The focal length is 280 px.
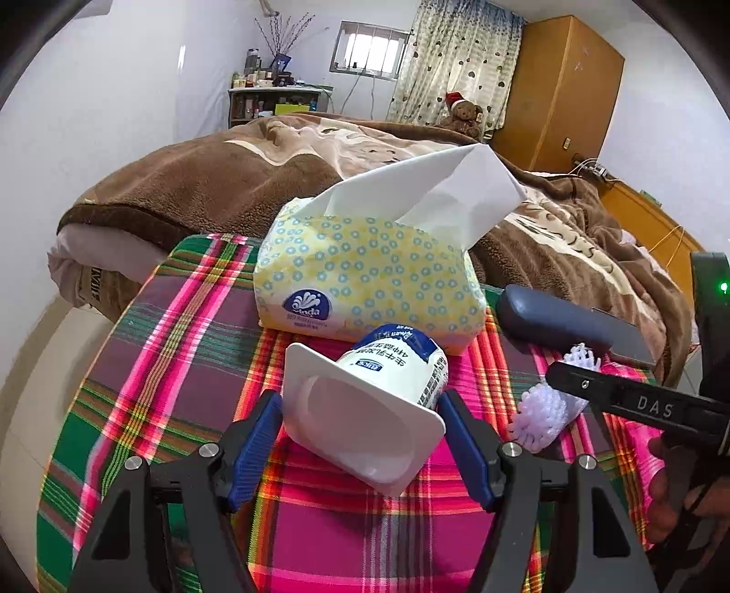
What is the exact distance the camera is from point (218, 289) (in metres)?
0.182

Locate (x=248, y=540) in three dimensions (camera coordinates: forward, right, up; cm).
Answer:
(8.4, -4.8, -9.2)

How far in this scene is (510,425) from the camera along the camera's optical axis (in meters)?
0.147

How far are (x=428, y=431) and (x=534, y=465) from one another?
0.037 m

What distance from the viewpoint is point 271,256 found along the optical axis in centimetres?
13.6

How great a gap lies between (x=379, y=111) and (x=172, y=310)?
241.1cm

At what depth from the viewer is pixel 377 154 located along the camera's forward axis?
0.744 meters

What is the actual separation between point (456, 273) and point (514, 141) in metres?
2.194

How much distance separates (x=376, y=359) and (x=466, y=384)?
0.091 m

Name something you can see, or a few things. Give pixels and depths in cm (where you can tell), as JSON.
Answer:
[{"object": "white yogurt cup", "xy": [393, 365], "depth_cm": 10.2}, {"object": "yellow tissue pack", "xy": [366, 283], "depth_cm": 14.4}, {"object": "plaid cloth", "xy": [183, 365], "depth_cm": 13.6}, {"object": "net", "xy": [548, 405]}]

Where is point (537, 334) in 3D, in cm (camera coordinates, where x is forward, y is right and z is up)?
(19.7, 14.2, -1.1)

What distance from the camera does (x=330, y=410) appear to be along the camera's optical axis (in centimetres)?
9.9

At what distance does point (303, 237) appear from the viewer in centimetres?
14.2

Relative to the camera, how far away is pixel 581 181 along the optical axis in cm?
104.4

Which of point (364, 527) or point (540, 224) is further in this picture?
point (540, 224)

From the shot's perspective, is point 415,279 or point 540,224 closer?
point 415,279

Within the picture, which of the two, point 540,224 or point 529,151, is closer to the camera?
point 540,224

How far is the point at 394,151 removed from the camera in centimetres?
82.3
